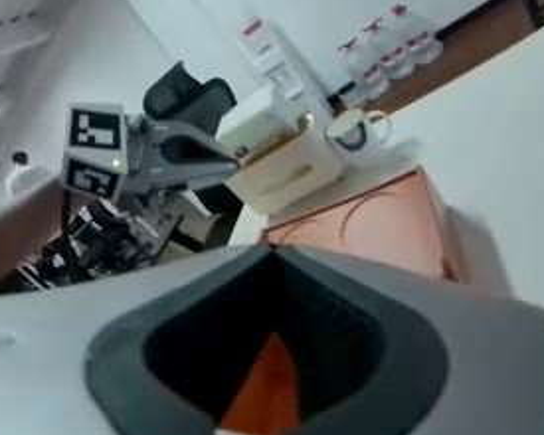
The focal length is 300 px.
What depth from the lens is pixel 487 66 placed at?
441mm

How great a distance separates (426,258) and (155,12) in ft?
10.149

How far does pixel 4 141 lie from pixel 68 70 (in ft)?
7.714

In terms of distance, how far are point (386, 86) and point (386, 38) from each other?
0.427 meters

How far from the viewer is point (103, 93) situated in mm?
3171

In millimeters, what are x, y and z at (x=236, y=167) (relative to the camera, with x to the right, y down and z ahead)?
(-44, -60, 365)

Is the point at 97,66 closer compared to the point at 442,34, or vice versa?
the point at 442,34

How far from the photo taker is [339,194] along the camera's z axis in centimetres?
54.0

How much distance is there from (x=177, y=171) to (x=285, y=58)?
7.579 feet

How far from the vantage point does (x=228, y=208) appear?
158.4cm

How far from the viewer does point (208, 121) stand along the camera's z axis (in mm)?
1315

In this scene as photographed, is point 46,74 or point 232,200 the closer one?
point 232,200

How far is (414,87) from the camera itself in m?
2.072

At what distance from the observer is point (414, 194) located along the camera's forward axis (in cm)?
32.4

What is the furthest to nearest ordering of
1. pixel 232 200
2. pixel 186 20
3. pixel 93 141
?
pixel 186 20 → pixel 232 200 → pixel 93 141

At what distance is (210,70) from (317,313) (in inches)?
117.14

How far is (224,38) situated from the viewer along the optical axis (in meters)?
2.397

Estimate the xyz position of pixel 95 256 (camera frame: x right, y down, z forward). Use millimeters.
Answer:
(-1723, 471, 2880)

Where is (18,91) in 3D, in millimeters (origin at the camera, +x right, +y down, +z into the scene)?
(-3809, -1515, 3411)

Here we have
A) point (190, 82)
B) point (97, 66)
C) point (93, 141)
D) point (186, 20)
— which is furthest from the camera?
point (97, 66)

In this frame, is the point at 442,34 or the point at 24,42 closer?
the point at 442,34

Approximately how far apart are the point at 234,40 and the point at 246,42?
261 mm

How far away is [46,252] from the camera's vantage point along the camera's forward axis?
345.6cm
